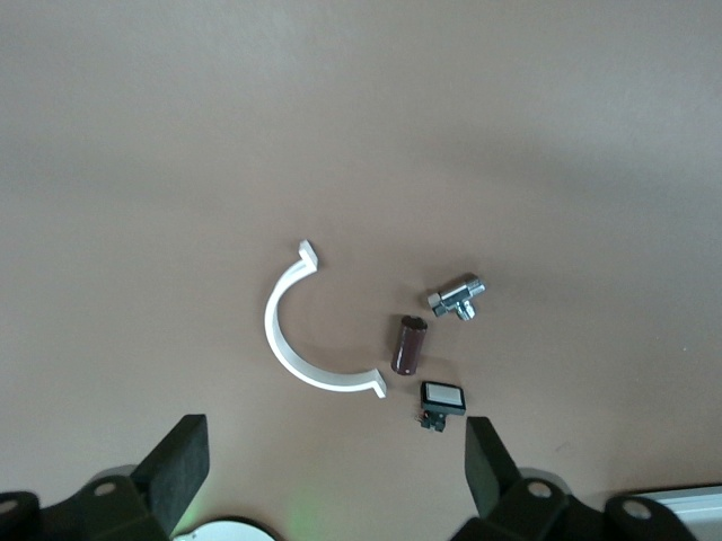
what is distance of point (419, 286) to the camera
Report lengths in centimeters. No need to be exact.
47
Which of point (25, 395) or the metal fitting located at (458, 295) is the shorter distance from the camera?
metal fitting located at (458, 295)
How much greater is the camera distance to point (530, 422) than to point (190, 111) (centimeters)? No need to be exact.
13
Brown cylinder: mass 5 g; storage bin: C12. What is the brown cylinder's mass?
5 g
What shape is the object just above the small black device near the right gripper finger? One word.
Cylinder
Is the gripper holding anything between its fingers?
No, nothing is held.
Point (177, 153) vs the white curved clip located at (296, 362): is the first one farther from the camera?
No.
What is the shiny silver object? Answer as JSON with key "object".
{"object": "metal fitting"}
